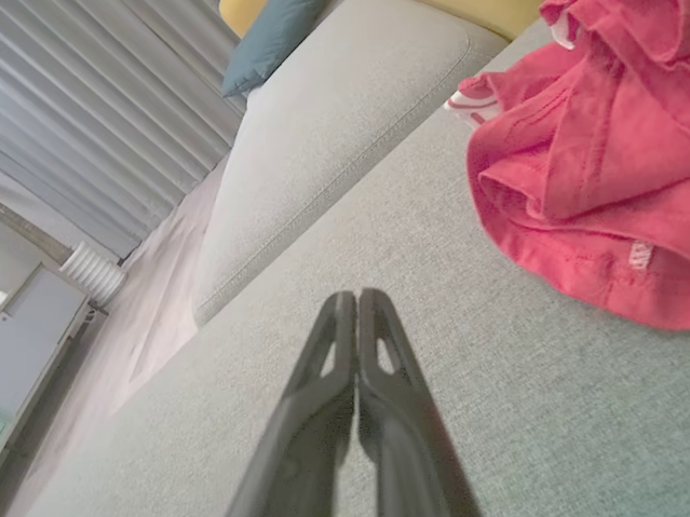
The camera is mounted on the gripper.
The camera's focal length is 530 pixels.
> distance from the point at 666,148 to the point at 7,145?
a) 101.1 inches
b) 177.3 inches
b
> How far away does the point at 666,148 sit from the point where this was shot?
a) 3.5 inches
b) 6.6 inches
b
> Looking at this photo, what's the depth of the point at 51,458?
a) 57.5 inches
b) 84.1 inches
b
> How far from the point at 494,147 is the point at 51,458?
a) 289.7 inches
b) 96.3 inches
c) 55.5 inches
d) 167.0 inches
b
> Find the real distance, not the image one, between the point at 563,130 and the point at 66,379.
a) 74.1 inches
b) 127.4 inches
b
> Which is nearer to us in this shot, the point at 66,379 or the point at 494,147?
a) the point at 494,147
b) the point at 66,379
a
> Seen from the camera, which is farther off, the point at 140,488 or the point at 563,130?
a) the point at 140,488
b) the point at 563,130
a
